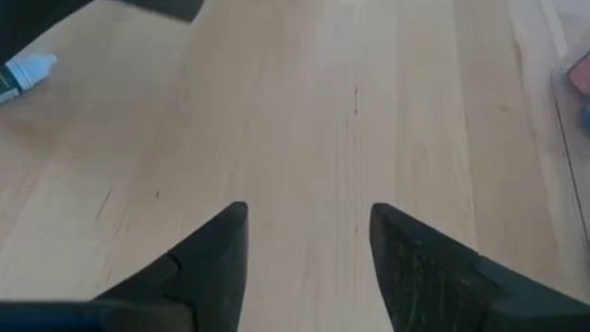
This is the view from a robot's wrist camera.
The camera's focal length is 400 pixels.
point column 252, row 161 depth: 22.3 centimeters
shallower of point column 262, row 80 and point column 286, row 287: point column 286, row 287
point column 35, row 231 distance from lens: 18.1 centimeters
